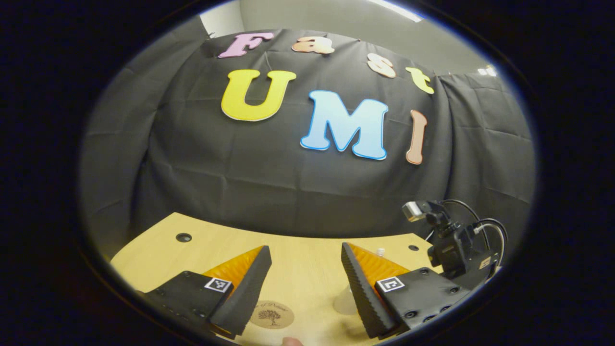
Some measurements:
1. What's the range from the camera to the spot at pixel <356, 200>?
The estimated depth of the spot at pixel <356, 200> from the camera is 73.4 centimetres.
2. Of the spot at pixel <386, 71> and the spot at pixel <192, 171>, is the latter farther from the camera?
Nope
3. Compare the depth of the spot at pixel <375, 92> and the spot at pixel <385, 262>; which is closer to the camera?
Of the spot at pixel <375, 92> and the spot at pixel <385, 262>, the lower depth value goes to the spot at pixel <385, 262>.
4. What is the direct line distance between the spot at pixel <386, 71> and the spot at pixel <375, 92>?
From the spot at pixel <386, 71> to the spot at pixel <375, 92> it is 30.7 centimetres.
5. Find the depth of the spot at pixel <434, 148>.
The depth of the spot at pixel <434, 148> is 78.7 centimetres.
6. So how far away from us is the spot at pixel <215, 172> in this picture?
The spot at pixel <215, 172> appears at a camera distance of 63.5 centimetres.
